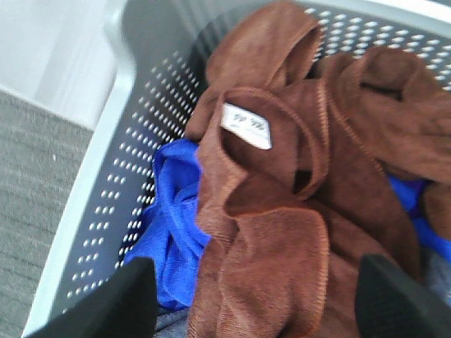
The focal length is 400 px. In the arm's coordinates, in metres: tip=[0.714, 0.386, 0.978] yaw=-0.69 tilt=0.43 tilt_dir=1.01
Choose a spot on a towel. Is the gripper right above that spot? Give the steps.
Towel: at (418, 129)
Going straight down, the gripper lands at: (263, 244)
Offset right in the picture ≈ 0.102 m
Offset up in the picture ≈ 0.075 m
Picture right, in the arm's axes = (cos(yaw), sin(yaw)) = (cos(-0.69), sin(-0.69)) = (0.771, -0.637)
Picture up, in the arm's axes = (-sin(yaw), cos(yaw)) = (0.637, 0.771)
Move = offset right * picture right + offset up * picture up = 0.102 * (0.771, -0.637) + 0.075 * (0.637, 0.771) = (0.126, -0.007) m
Goal = tip + move = (0.714, 0.386) + (0.126, -0.007) = (0.840, 0.379) m
Distance to move = sqrt(0.126^2 + (-0.007)^2) = 0.126 m
Lined up (within 0.02 m)? 0.126 >= 0.02, so no
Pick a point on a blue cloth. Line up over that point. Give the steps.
Blue cloth: at (172, 239)
Going straight down, the gripper lands at: (263, 244)
Offset right in the picture ≈ -0.068 m
Offset up in the picture ≈ -0.003 m
Picture right, in the arm's axes = (cos(yaw), sin(yaw)) = (cos(-0.69), sin(-0.69)) = (0.771, -0.637)
Picture up, in the arm's axes = (-sin(yaw), cos(yaw)) = (0.637, 0.771)
Move = offset right * picture right + offset up * picture up = -0.068 * (0.771, -0.637) + (-0.003) * (0.637, 0.771) = (-0.054, 0.041) m
Goal = tip + move = (0.714, 0.386) + (-0.054, 0.041) = (0.660, 0.427) m
Distance to move = sqrt((-0.054)^2 + 0.041^2) = 0.068 m
Already lined up (within 0.02 m)? 0.068 >= 0.02, so no
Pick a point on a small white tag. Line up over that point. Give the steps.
Small white tag: at (246, 125)
Going straight down, the gripper lands at: (263, 244)
Offset right in the picture ≈ -0.012 m
Offset up in the picture ≈ 0.072 m
Picture right, in the arm's axes = (cos(yaw), sin(yaw)) = (cos(-0.69), sin(-0.69)) = (0.771, -0.637)
Picture up, in the arm's axes = (-sin(yaw), cos(yaw)) = (0.637, 0.771)
Move = offset right * picture right + offset up * picture up = -0.012 * (0.771, -0.637) + 0.072 * (0.637, 0.771) = (0.037, 0.063) m
Goal = tip + move = (0.714, 0.386) + (0.037, 0.063) = (0.751, 0.449) m
Distance to move = sqrt(0.037^2 + 0.063^2) = 0.073 m
Already lined up (within 0.02 m)? 0.073 >= 0.02, so no
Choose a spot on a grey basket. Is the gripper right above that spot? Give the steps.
Grey basket: at (163, 40)
Going straight down, the gripper lands at: (263, 244)
Offset right in the picture ≈ -0.062 m
Offset up in the picture ≈ 0.122 m
Picture right, in the arm's axes = (cos(yaw), sin(yaw)) = (cos(-0.69), sin(-0.69)) = (0.771, -0.637)
Picture up, in the arm's axes = (-sin(yaw), cos(yaw)) = (0.637, 0.771)
Move = offset right * picture right + offset up * picture up = -0.062 * (0.771, -0.637) + 0.122 * (0.637, 0.771) = (0.030, 0.134) m
Goal = tip + move = (0.714, 0.386) + (0.030, 0.134) = (0.744, 0.520) m
Distance to move = sqrt(0.030^2 + 0.134^2) = 0.137 m
Lined up (within 0.02 m)? 0.137 >= 0.02, so no
